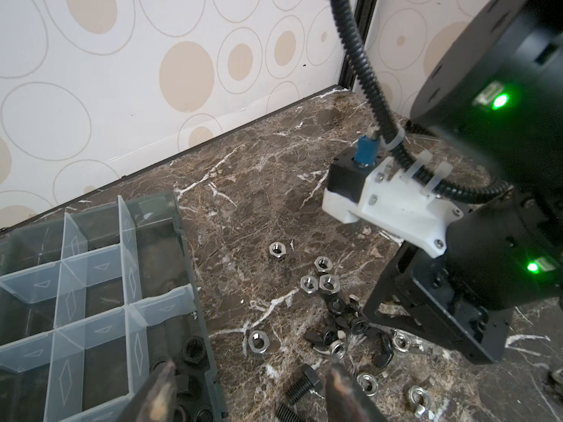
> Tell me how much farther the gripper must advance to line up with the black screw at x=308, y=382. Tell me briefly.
9.3 cm.
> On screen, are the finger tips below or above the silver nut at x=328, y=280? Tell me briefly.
In the photo, the finger tips are below the silver nut at x=328, y=280.
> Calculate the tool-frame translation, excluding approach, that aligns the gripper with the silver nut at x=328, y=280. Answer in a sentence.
Shift 9.6 cm right and 10.8 cm down.
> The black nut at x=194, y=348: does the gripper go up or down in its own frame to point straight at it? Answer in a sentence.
It's down.
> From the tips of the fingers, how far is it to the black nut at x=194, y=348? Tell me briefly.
18.9 cm in a straight line.
